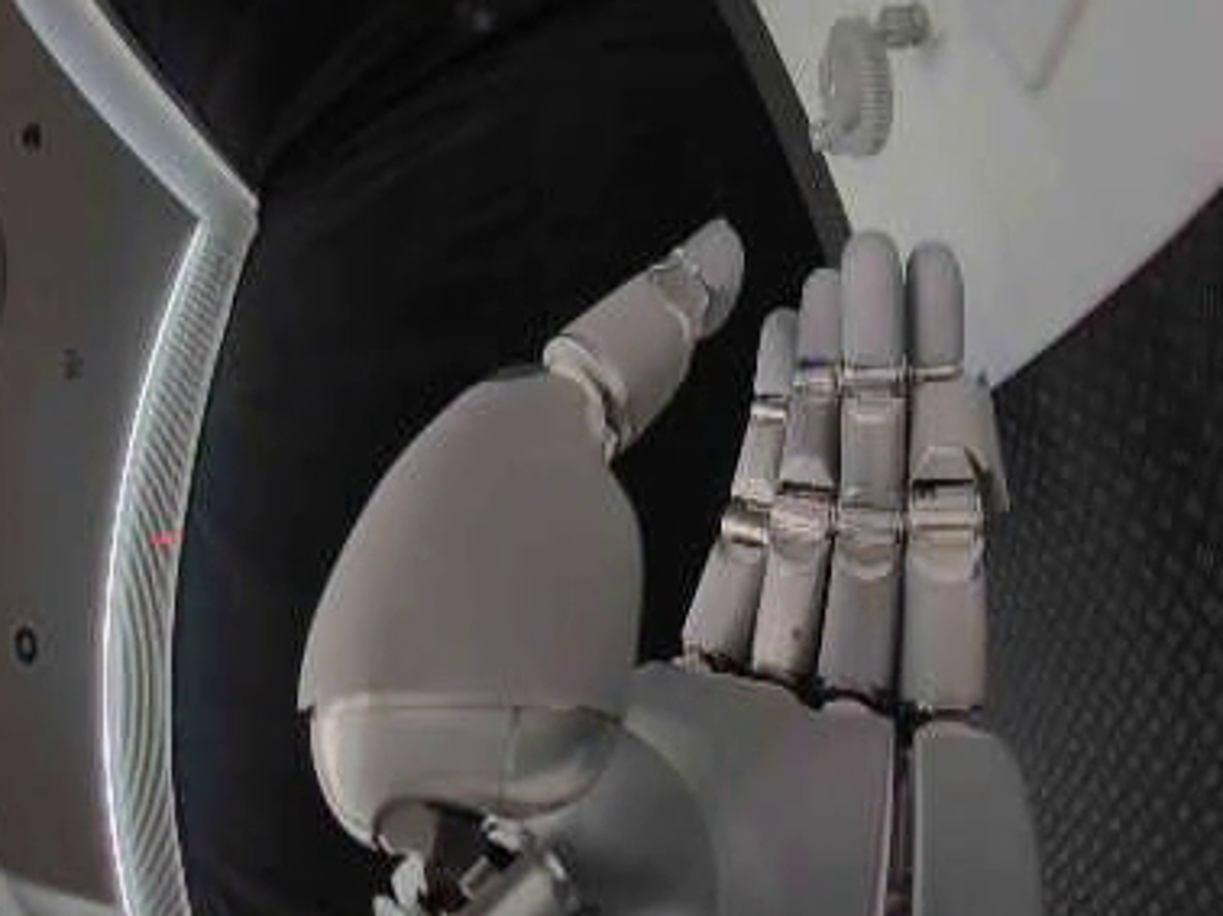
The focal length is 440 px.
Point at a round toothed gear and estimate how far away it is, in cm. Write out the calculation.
Pixel: (855, 66)
Endpoints: (855, 17), (855, 153)
Apparent size = 153 − 17 = 136 px
Physical size ≈ 5.9 cm
Depth = focal length × physical size ÷ apparent size = 440 × 5.9 ÷ 136 = 19.1 cm
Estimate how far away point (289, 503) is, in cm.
92.5
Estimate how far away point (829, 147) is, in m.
0.237
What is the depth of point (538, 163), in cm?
102.3
